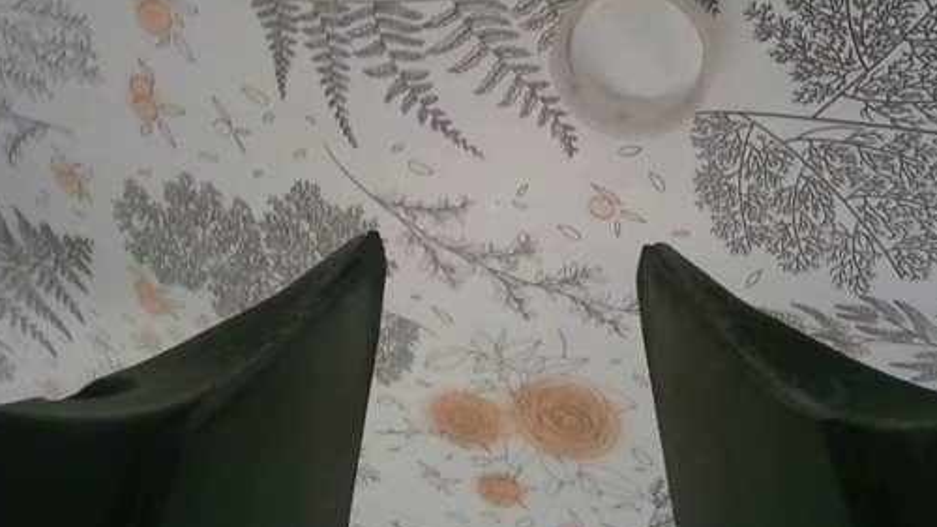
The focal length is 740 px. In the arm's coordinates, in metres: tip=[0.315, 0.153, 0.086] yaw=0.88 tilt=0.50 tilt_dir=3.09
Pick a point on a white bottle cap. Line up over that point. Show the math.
White bottle cap: at (628, 55)
Where the gripper would land: (592, 119)
Error right in the picture ≈ 0.009 m
Error up in the picture ≈ 0.020 m
Picture right, in the arm's axes = (cos(yaw), sin(yaw)) = (cos(0.88), sin(0.88)) = (0.637, 0.771)
Picture up, in the arm's axes = (-sin(yaw), cos(yaw)) = (-0.771, 0.637)
Move = error right × picture right + error up × picture up = 0.009 × (0.637, 0.771) + 0.020 × (-0.771, 0.637) = (-0.010, 0.020) m
Goal = tip + move = (0.315, 0.153) + (-0.010, 0.020) = (0.305, 0.173) m
Distance to move = √((-0.010)² + 0.020²) = 0.022 m
Lined up before moving (within 0.02 m)? 0.022 ≥ 0.02, so no
